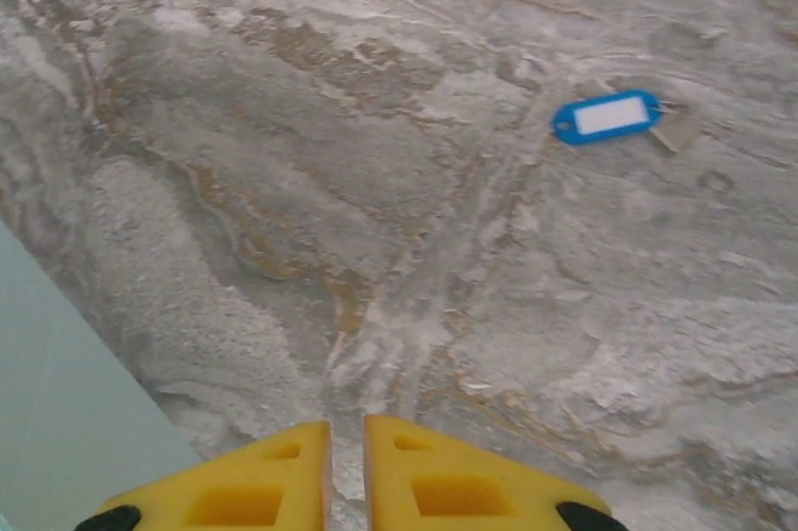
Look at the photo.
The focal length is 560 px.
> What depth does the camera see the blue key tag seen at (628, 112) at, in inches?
10.4 inches
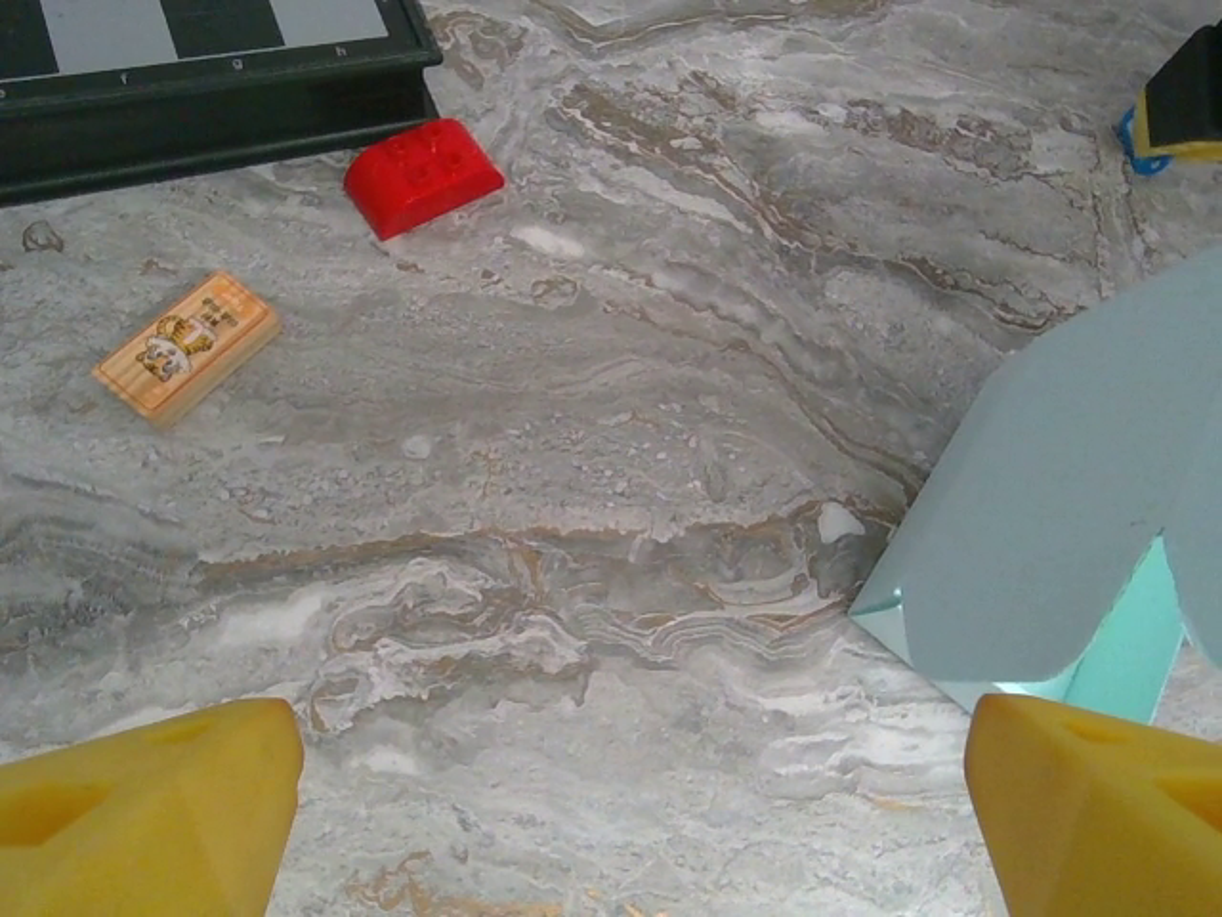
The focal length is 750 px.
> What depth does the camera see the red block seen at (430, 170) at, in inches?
12.6 inches
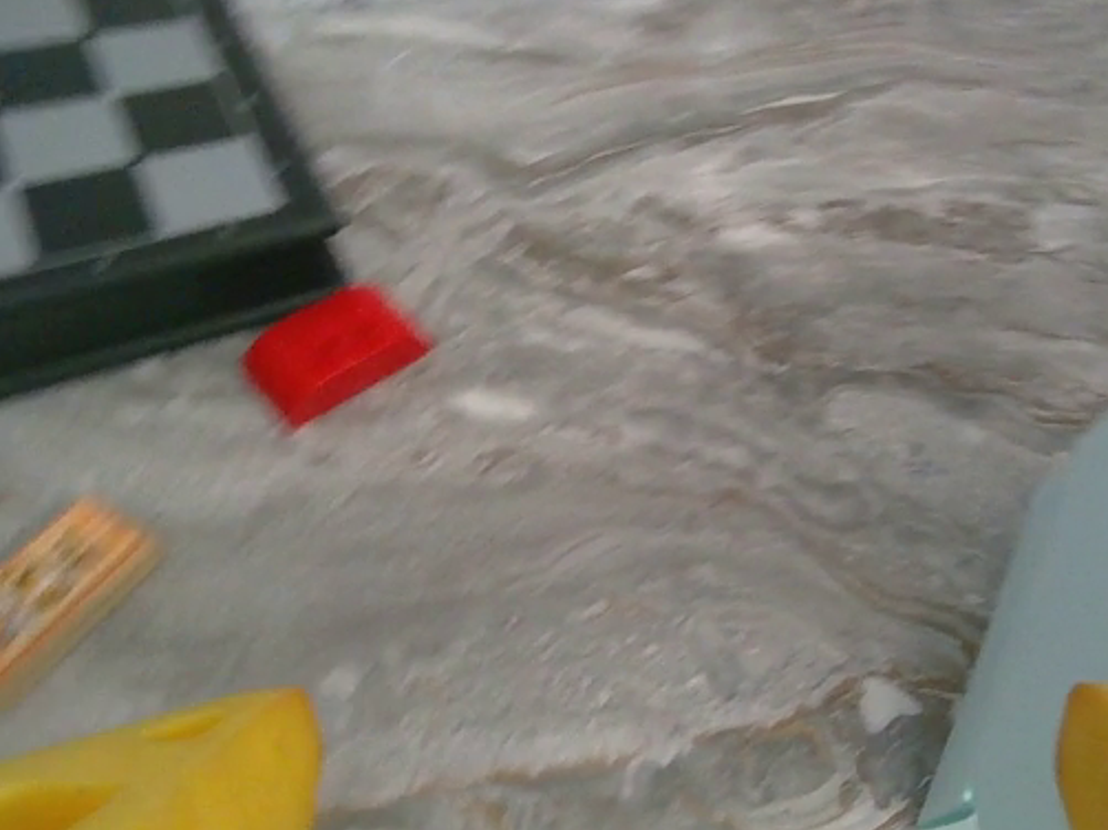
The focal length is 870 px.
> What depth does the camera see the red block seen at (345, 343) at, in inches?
12.5 inches
